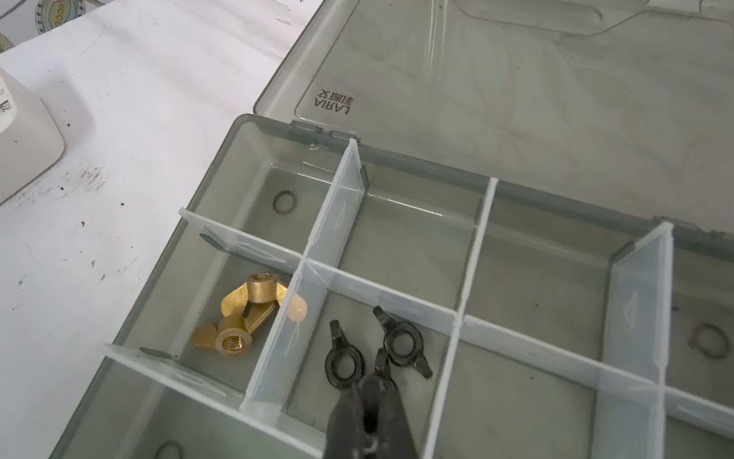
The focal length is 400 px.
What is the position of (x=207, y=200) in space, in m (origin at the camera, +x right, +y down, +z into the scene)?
(-0.089, -0.016, 0.222)

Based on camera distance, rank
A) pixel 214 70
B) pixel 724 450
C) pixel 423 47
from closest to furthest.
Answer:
1. pixel 724 450
2. pixel 423 47
3. pixel 214 70

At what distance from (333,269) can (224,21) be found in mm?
259

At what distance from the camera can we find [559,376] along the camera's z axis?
0.21 meters

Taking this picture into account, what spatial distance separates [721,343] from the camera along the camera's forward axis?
20.5cm

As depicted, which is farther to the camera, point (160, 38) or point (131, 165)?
point (160, 38)

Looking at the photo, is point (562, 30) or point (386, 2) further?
point (386, 2)

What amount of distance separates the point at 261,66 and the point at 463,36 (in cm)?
15.7

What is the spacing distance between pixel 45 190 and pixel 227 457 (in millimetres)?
223

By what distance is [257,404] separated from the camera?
178 millimetres

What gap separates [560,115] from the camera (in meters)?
0.26

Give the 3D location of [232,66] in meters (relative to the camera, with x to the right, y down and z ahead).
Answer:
(-0.108, -0.123, 0.311)

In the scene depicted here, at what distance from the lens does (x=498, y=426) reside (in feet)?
0.67

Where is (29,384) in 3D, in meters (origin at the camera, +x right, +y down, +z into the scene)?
(-0.196, 0.083, 0.243)

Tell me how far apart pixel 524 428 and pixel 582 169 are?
140 millimetres

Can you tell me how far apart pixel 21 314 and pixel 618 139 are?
1.266 feet

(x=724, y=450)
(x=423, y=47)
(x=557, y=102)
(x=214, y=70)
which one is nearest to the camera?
(x=724, y=450)

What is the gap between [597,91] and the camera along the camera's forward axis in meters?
0.26

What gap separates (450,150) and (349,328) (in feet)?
0.40

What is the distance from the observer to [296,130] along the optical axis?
0.23 meters

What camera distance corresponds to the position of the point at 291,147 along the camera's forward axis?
24.3 centimetres

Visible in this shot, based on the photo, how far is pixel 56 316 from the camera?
25.5cm

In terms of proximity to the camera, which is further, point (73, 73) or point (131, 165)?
point (73, 73)
